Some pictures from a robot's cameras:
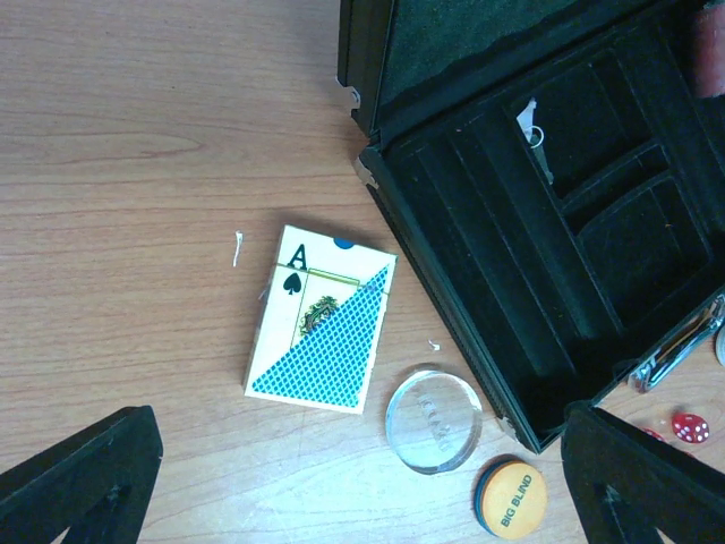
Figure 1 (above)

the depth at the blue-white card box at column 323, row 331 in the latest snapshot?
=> 23.4 centimeters.
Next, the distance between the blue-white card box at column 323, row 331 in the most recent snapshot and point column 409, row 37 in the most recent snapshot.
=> 14.9 centimeters.
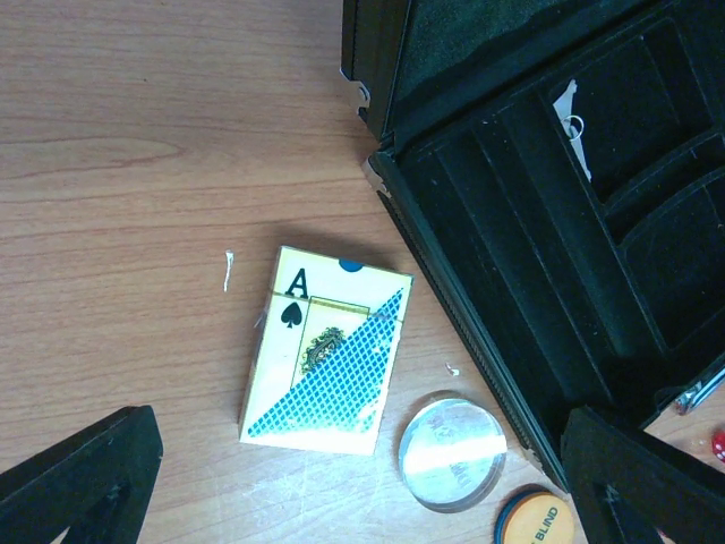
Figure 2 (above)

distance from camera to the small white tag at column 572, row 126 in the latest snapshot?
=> 25.0 centimeters.
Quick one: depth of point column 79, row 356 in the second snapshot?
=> 19.5 centimeters.
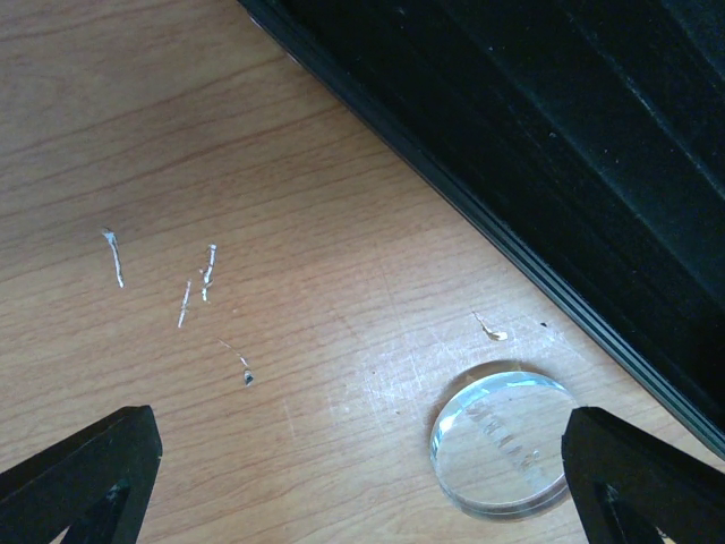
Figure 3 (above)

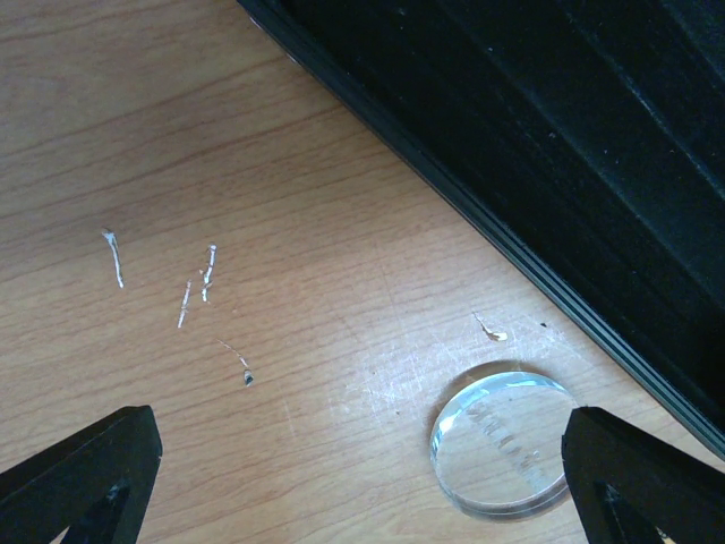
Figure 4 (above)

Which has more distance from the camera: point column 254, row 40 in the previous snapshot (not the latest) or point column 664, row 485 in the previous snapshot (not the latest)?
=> Point column 254, row 40 in the previous snapshot (not the latest).
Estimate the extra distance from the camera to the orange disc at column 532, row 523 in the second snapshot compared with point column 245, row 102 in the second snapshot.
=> 4.7 centimeters.
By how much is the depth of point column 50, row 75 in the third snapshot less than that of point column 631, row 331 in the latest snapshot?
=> 2.4 centimeters.
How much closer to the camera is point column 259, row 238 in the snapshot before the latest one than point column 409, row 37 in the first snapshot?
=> 6.0 centimeters.
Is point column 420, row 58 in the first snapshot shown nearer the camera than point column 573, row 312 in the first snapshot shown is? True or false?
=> True.
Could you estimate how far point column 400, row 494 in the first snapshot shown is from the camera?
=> 26.6 centimeters.
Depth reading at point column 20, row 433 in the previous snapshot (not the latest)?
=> 15.8 centimeters.
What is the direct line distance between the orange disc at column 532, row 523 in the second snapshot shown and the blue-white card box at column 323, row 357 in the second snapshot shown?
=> 16.7 centimeters.
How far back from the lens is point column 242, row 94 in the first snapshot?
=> 24.6 centimeters.
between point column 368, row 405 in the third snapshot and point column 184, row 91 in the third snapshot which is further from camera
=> Point column 368, row 405 in the third snapshot.
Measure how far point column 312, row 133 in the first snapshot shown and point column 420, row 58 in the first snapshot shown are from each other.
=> 7.4 centimeters.
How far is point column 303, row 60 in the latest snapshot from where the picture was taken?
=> 12.5 centimeters.
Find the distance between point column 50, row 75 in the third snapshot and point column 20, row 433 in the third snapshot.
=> 12.3 centimeters.
